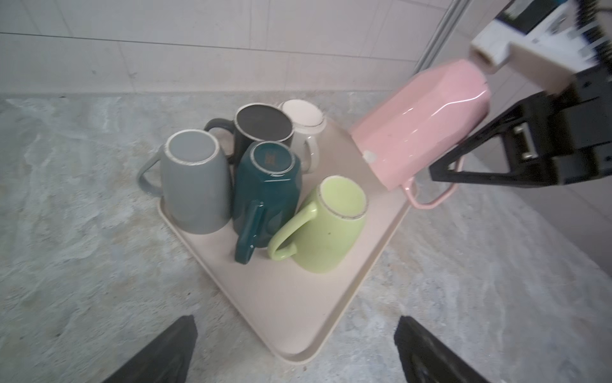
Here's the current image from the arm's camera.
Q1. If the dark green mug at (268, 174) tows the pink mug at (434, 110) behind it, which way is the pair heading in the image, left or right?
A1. left

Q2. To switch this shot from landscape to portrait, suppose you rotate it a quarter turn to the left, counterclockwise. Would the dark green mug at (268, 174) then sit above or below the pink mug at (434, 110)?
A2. below

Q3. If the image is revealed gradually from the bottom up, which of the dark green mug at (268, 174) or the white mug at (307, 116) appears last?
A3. the white mug

